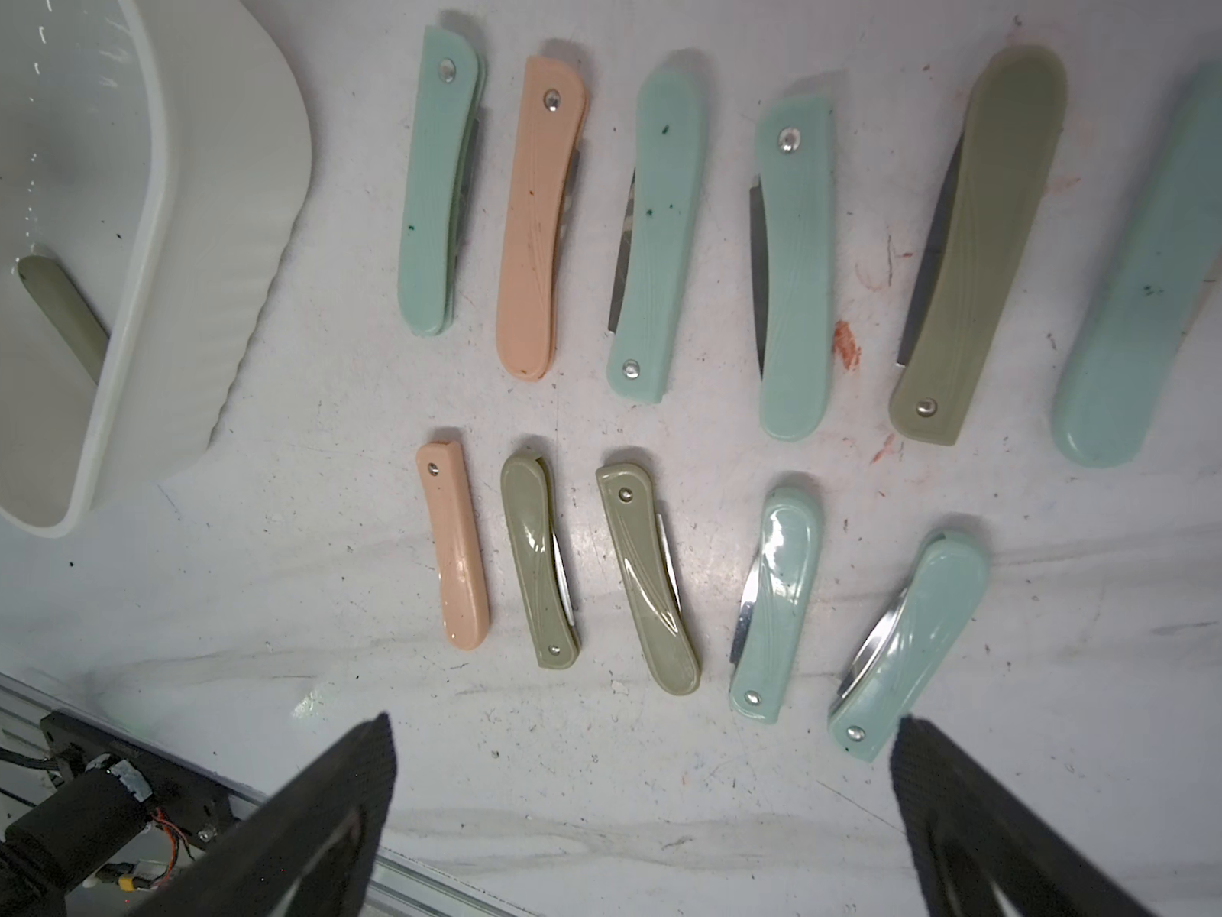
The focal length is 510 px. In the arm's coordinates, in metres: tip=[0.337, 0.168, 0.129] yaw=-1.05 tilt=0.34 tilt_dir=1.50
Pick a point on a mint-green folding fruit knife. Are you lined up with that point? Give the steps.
Mint-green folding fruit knife: pixel (449, 84)
Spot straight below the gripper: (725, 514)
Offset right in the picture ≈ -0.101 m
Offset up in the picture ≈ 0.142 m
Picture right, in the arm's axes = (cos(yaw), sin(yaw)) = (cos(-1.05), sin(-1.05)) = (0.498, -0.867)
Picture up, in the arm's axes = (-sin(yaw), cos(yaw)) = (0.867, 0.498)
Move = offset right * picture right + offset up * picture up = -0.101 * (0.498, -0.867) + 0.142 * (0.867, 0.498) = (0.073, 0.158) m
New position = tip + move = (0.337, 0.168) + (0.073, 0.158) = (0.410, 0.326) m
Length of the move = sqrt(0.073^2 + 0.158^2) = 0.174 m
Lined up (within 0.02 m)? 0.174 >= 0.02, so no
